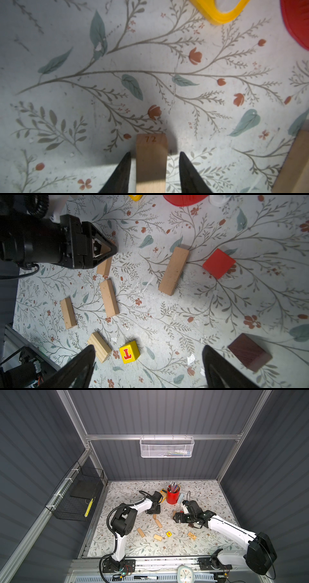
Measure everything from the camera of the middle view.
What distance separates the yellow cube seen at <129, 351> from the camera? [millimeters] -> 204 mm.
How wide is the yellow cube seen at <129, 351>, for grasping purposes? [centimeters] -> 3.5 cm.
